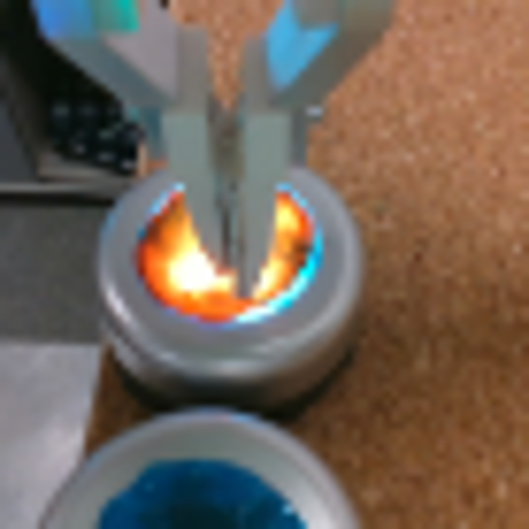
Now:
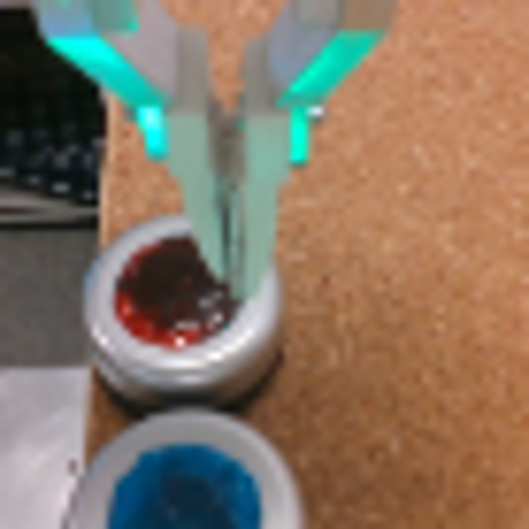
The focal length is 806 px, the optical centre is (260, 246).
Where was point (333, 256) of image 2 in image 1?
[430, 228]
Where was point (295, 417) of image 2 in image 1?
[366, 435]
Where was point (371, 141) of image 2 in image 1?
[491, 90]
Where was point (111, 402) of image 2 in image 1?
[126, 389]
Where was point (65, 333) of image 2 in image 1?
hidden
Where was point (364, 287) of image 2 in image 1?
[470, 272]
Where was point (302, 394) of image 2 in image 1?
[378, 405]
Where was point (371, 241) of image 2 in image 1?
[484, 214]
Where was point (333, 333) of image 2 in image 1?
[425, 328]
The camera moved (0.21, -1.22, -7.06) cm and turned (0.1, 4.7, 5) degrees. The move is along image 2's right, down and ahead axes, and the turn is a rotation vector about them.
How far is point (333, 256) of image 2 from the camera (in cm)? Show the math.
Same point in image 1: (430, 228)
Lens distortion: small
Corrected for the turn = (430, 228) rotated by (-0.1, -4.7, -5) degrees = (360, 218)
Parallax in y = 218 - 256 = -38 px
Pixels from centre = 218 - 246 = -28 px
Depth = (focal length * move down - pixels from centre * move ahead) / parallax = (806 * (-1.22) - (-28) * (-7.06)) / (-38) = (-983.32 - 197.68) / (-38) = -1181 / (-38) = 31.1 cm
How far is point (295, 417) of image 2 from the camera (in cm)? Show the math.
Same point in image 1: (366, 435)
Lens distortion: small
Corrected for the turn = (366, 435) rotated by (-0.1, -4.7, -5) degrees = (315, 428)
Parallax in x = 315 - 295 = 20 px
Pixels from centre = 315 - 260 = 55 px
Depth = (focal length * move right - pixels from centre * move ahead) / parallax = (806 * 0.21 - 55 * (-7.06)) / 20 = (169.26 - (-388.3)) / 20 = 557.56 / 20 = 27.9 cm
